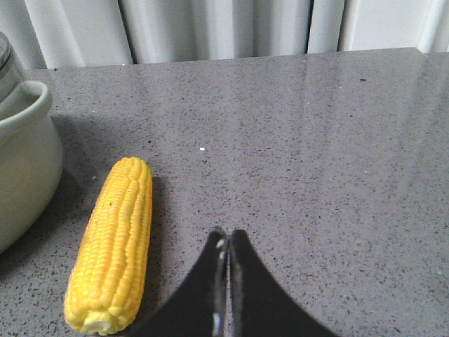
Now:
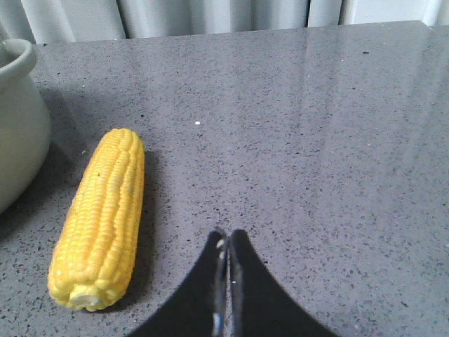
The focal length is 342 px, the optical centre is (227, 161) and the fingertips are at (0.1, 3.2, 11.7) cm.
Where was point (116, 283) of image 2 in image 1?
[127, 309]
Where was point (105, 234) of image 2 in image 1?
[117, 263]
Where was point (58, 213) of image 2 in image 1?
[70, 238]
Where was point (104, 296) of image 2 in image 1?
[116, 322]
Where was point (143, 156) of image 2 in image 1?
[151, 184]
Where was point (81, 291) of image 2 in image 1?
[94, 317]
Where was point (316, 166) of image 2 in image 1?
[315, 193]
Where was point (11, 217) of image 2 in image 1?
[26, 242]
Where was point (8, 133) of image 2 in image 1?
[25, 165]
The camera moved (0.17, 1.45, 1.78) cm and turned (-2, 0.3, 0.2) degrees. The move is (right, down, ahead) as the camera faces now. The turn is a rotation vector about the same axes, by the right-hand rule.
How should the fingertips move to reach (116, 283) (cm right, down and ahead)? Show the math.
In image 1: (127, 309)
Lens distortion: small
Corrected for the turn = (127, 309) rotated by (2, -0.3, -0.2) degrees = (127, 296)
Shift in y = 296 - 283 = 13 px
Pixels from centre = 296 - 161 = 135 px
Depth = (focal length · move down - pixels from centre · move ahead) / shift = (342 · 1.45 - 135 · 1.78) / 13 = (495.9 - 240.3) / 13 = 255.6 / 13 = 19.7 cm
Right of the camera ≈ -6.3 cm
Down from the camera ≈ 6.9 cm
Offset = (right, down, depth) - fingertips = (-6.3, 6.9, 19.7) - (0.1, 3.2, 11.7) = (-6.4, 3.7, 8.0) cm
Is that point where the fingertips would close? no
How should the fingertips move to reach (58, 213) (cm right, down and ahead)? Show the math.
In image 1: (70, 238)
Lens distortion: small
Corrected for the turn = (70, 238) rotated by (2, -0.3, -0.2) degrees = (69, 226)
Shift in y = 226 - 213 = 13 px
Pixels from centre = 226 - 161 = 65 px
Depth = (focal length · move down - pixels from centre · move ahead) / shift = (342 · 1.45 - 65 · 1.78) / 13 = (495.9 - 115.7) / 13 = 380.2 / 13 = 29.2 cm
Right of the camera ≈ -14.2 cm
Down from the camera ≈ 4.4 cm
Offset = (right, down, depth) - fingertips = (-14.2, 4.4, 29.2) - (0.1, 3.2, 11.7) = (-14.3, 1.2, 17.5) cm
Is that point where the fingertips would close? no
